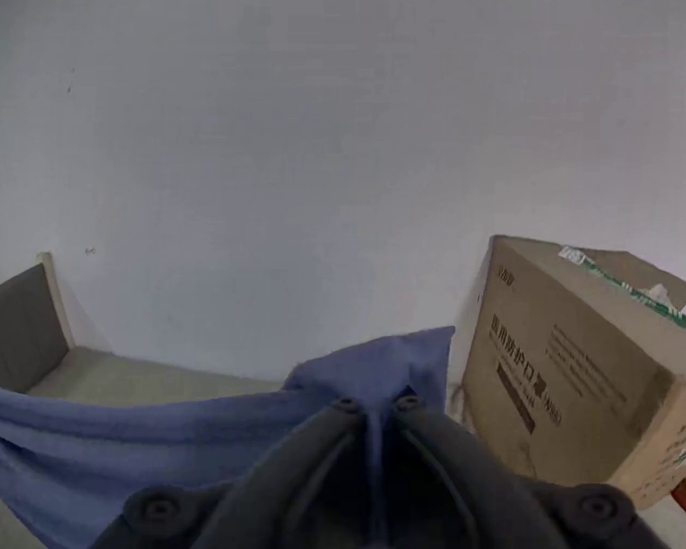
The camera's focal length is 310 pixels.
Pick the farther one: the spot at pixel [159, 278] or the spot at pixel [155, 120]. Tell me briefly.
The spot at pixel [159, 278] is deeper.

Could you tell me how far apart the spot at pixel [361, 295] and the spot at pixel [386, 37] really are? Tell me briefly.
~0.666 m

what is distance of the spot at pixel [269, 386] to the camera
Tell me briefly.
Estimated at 0.903 m.

Estimate the camera's range to the spot at pixel [223, 110]. Tell me briefly.
The depth is 0.664 m.

Give me the range from the camera to the spot at pixel [193, 177]. Tell me briefly.
Its depth is about 0.731 m.

I'd like to know which is nearer the camera: the spot at pixel [386, 37] or the spot at pixel [361, 295]. Tell me briefly.
the spot at pixel [386, 37]

Based on this photo, what's the distance between the spot at pixel [159, 278] and the spot at pixel [155, 120]? Tell me briefly.
I get 0.457 m.

